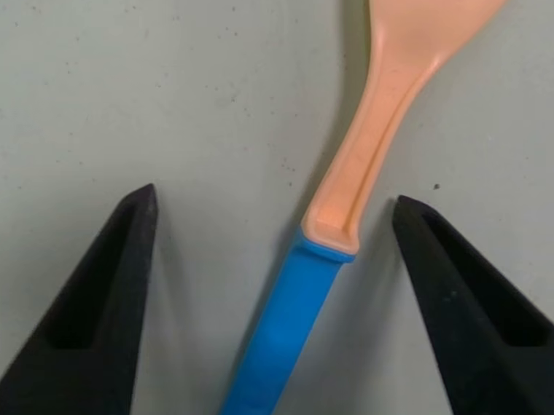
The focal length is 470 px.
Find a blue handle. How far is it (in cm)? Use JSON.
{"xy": [312, 265], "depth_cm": 12.2}
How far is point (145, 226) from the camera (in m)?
0.112
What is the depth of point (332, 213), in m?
0.120
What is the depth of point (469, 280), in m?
0.099
